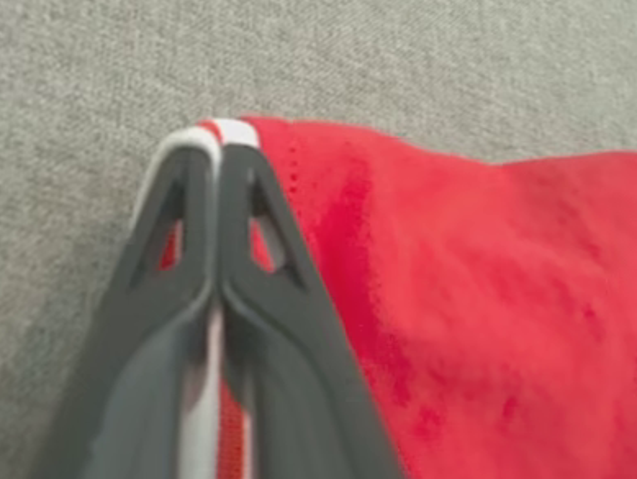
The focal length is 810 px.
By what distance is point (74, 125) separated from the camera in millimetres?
116

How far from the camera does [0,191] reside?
0.107m

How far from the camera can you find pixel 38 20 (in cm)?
11.6

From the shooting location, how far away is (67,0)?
0.119 meters

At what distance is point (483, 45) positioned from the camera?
188 millimetres

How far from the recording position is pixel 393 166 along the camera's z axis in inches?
5.19

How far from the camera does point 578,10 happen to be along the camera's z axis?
22.5 cm

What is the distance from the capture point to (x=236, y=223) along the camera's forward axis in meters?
0.086
